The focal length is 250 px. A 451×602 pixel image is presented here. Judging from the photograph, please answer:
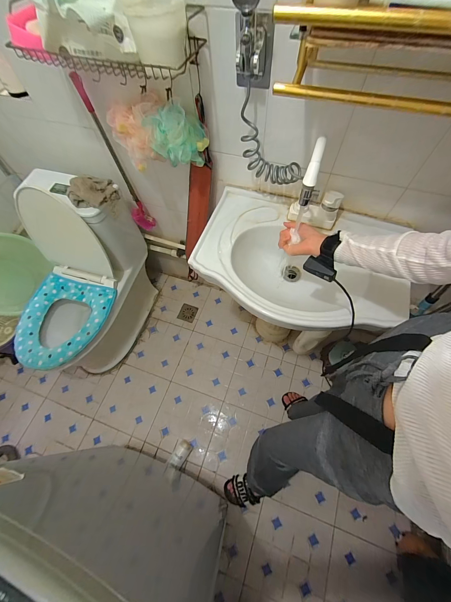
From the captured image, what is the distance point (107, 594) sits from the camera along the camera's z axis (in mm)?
334

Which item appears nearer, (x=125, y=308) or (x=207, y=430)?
(x=207, y=430)

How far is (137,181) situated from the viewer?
3.262 ft

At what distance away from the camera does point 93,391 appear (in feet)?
4.438

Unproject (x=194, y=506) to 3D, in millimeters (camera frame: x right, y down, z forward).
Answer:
(-127, 847, 1026)

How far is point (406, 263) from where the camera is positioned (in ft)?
1.343

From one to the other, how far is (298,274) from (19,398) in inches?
63.20

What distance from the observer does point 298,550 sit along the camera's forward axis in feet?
3.368

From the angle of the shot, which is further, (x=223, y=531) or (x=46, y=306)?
(x=46, y=306)

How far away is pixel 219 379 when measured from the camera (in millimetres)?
1331

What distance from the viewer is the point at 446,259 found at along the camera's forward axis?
342 mm

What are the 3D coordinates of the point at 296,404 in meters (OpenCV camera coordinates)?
(0.348, 0.506, 1.218)

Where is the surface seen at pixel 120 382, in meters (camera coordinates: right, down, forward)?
(-0.577, 0.451, 1.369)

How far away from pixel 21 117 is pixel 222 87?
0.858 m

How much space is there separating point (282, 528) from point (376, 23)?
4.934 feet

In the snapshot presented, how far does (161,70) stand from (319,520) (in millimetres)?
1587

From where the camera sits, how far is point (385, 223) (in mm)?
765

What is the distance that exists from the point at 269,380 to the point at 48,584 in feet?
3.625

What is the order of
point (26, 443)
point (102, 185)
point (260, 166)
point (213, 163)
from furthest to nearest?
point (26, 443) > point (102, 185) > point (213, 163) > point (260, 166)

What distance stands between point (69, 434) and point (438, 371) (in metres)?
1.540

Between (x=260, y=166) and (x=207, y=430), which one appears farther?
(x=207, y=430)

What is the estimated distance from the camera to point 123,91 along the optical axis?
0.669 meters

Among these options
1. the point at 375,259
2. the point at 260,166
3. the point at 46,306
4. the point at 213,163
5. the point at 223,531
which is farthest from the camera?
the point at 46,306
